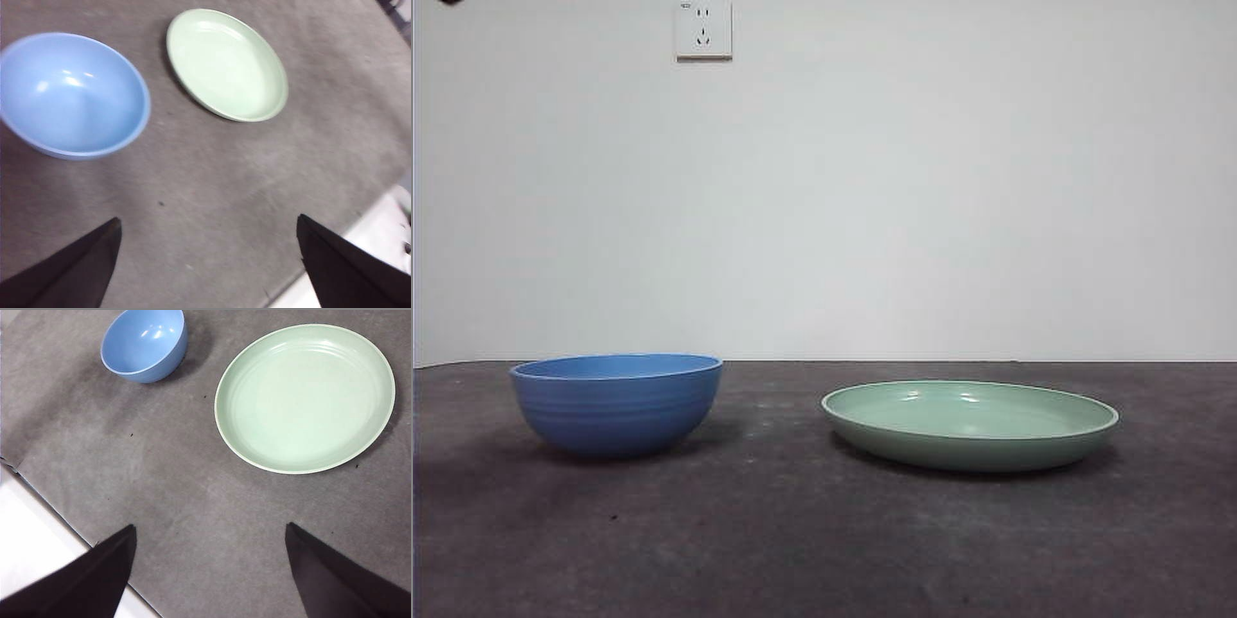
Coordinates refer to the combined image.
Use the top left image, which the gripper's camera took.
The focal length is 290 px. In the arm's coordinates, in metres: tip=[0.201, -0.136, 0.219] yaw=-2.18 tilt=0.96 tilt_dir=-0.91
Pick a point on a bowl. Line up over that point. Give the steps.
Bowl: at (69, 93)
Spot straight below the gripper: (131, 284)
Gap right in the image: about -0.096 m
Gap up in the image: about 0.187 m
Image right, in the arm's axes = (cos(yaw), sin(yaw)) = (cos(-2.18), sin(-2.18)) = (-0.572, -0.820)
Image up, in the arm's axes = (-sin(yaw), cos(yaw)) = (0.820, -0.572)
Move = gap right * image right + gap up * image up = -0.096 * (-0.572, -0.820) + 0.187 * (0.820, -0.572) = (0.208, -0.028) m
New position = tip + move = (0.201, -0.136) + (0.208, -0.028) = (0.409, -0.164) m
Length of the move = sqrt(0.208^2 + (-0.028)^2) = 0.210 m
Already lined up (within 0.02 m)? 0.210 >= 0.02, so no
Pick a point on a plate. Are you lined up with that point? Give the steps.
Plate: at (226, 62)
Spot straight below the gripper: (131, 284)
Gap right in the image: about 0.102 m
Gap up in the image: about 0.326 m
Image right, in the arm's axes = (cos(yaw), sin(yaw)) = (cos(-2.18), sin(-2.18)) = (-0.572, -0.820)
Image up, in the arm's axes = (-sin(yaw), cos(yaw)) = (0.820, -0.572)
Move = gap right * image right + gap up * image up = 0.102 * (-0.572, -0.820) + 0.326 * (0.820, -0.572) = (0.209, -0.270) m
New position = tip + move = (0.201, -0.136) + (0.209, -0.270) = (0.410, -0.406) m
Length of the move = sqrt(0.209^2 + (-0.270)^2) = 0.341 m
Lined up (within 0.02 m)? 0.341 >= 0.02, so no
